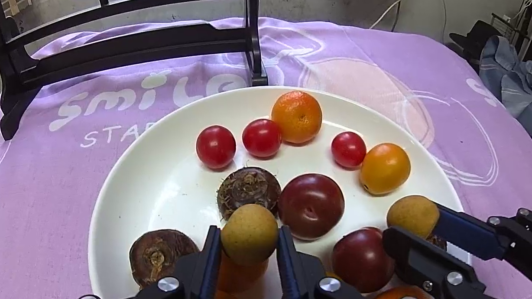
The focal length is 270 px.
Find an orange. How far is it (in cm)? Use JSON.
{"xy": [296, 111], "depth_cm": 20.9}
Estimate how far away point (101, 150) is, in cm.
22.2
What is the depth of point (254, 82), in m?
0.268
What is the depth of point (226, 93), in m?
0.229
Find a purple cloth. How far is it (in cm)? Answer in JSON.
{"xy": [86, 121], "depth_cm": 24.9}
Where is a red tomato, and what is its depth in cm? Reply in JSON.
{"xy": [262, 137], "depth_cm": 20.2}
